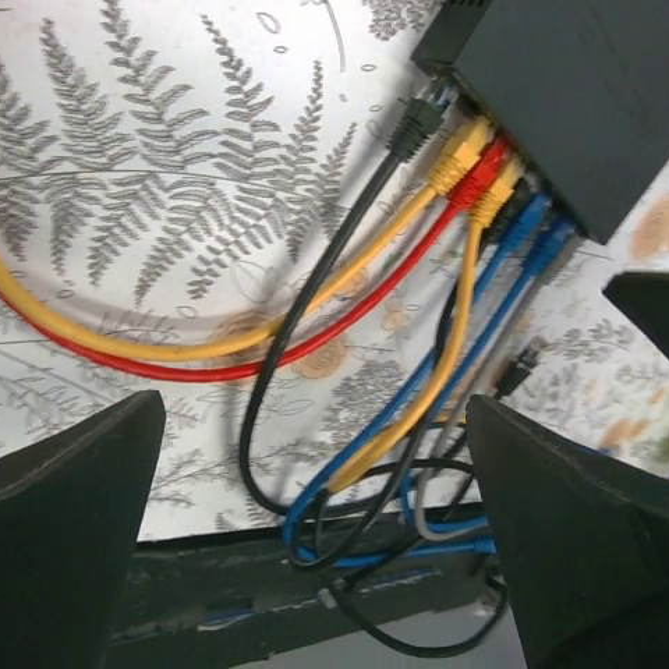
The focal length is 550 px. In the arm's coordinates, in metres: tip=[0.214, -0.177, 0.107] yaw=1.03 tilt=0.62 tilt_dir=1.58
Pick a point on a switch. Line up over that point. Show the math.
Switch: at (594, 84)
Spot straight below the gripper: (195, 279)
Offset right in the image ~ 0.173 m
Offset up in the image ~ 0.063 m
Image right, in the arm's axes = (cos(yaw), sin(yaw)) = (cos(1.03), sin(1.03)) = (0.515, 0.857)
Image up, in the arm's axes = (-sin(yaw), cos(yaw)) = (-0.857, 0.515)
Move = offset right * image right + offset up * image up = 0.173 * (0.515, 0.857) + 0.063 * (-0.857, 0.515) = (0.035, 0.181) m
New position = tip + move = (0.214, -0.177) + (0.035, 0.181) = (0.249, 0.004) m
Length of the move = sqrt(0.035**2 + 0.181**2) = 0.184 m
Already lined up (within 0.02 m)? 0.184 >= 0.02, so no
